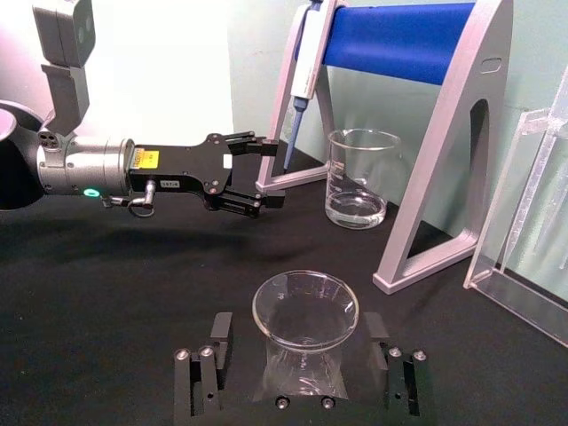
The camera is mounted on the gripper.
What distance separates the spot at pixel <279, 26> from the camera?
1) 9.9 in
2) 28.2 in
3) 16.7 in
2) 28.2 in
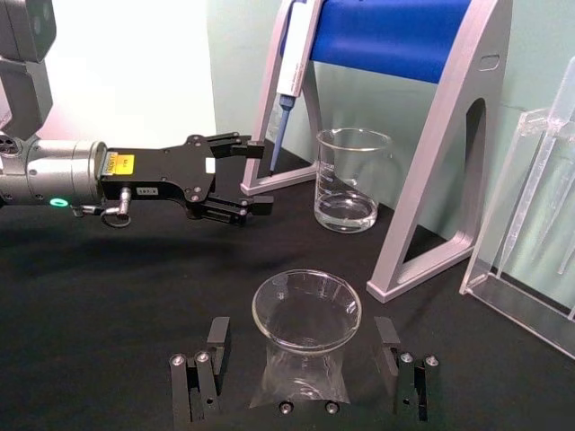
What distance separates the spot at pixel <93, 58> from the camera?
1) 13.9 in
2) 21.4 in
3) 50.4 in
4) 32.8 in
4) 32.8 in
